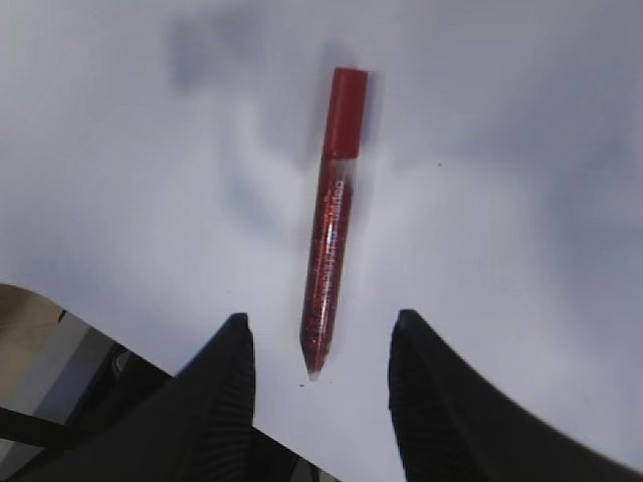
What distance is the colored glue at <332, 231> from the robot's fingertips?
a: 77mm
b: 158mm
a
